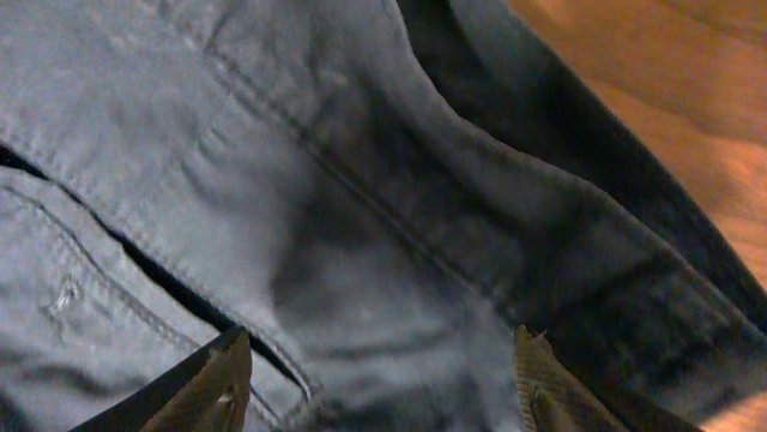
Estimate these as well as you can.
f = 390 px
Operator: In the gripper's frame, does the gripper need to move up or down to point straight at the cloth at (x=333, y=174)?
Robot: Move up.
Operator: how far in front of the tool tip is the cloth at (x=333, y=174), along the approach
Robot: Something like 53 millimetres.
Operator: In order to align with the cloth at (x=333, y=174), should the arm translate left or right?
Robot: Looks like left.
